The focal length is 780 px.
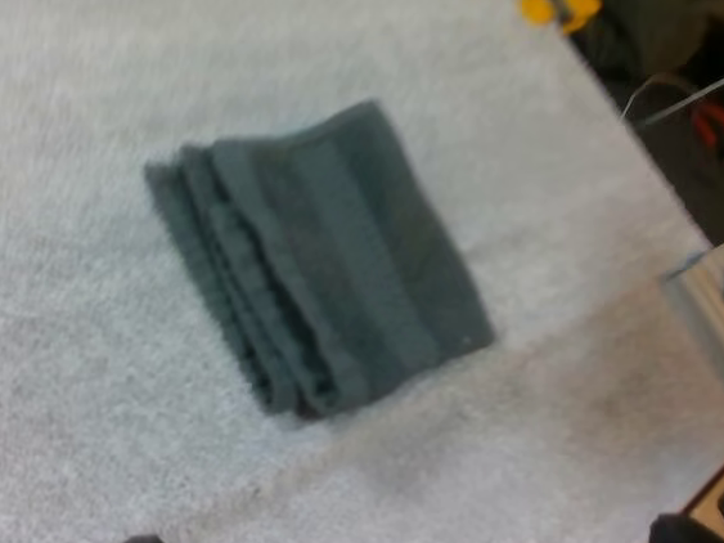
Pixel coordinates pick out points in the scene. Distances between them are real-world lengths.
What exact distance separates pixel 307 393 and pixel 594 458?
187 mm

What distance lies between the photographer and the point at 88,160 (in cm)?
33.6

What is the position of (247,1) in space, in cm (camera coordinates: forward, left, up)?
(43.7, 6.3, 14.8)

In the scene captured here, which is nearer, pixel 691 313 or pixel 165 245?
pixel 165 245

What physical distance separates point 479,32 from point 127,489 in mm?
405

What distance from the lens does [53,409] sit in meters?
0.287

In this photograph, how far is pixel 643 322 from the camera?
51.6cm

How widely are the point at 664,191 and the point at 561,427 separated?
257 millimetres

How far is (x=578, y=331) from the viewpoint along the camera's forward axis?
47.3 centimetres

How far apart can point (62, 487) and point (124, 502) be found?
22mm

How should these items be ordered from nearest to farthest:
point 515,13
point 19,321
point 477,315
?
point 19,321, point 477,315, point 515,13

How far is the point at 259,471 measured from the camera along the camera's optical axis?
0.320 metres

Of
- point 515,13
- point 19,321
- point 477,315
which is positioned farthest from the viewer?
point 515,13

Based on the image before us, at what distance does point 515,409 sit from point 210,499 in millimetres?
181

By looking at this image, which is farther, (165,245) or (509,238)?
(509,238)

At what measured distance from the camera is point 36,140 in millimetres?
327

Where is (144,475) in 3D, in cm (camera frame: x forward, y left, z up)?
(29.5, 8.1, -7.6)

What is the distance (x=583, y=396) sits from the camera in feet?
1.481

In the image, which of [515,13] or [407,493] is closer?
[407,493]

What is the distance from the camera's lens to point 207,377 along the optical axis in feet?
1.065

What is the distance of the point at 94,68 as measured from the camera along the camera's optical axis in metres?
0.359

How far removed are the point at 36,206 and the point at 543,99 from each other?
0.374 metres

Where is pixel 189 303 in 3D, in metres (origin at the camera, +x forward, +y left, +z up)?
(0.333, 0.073, -0.013)
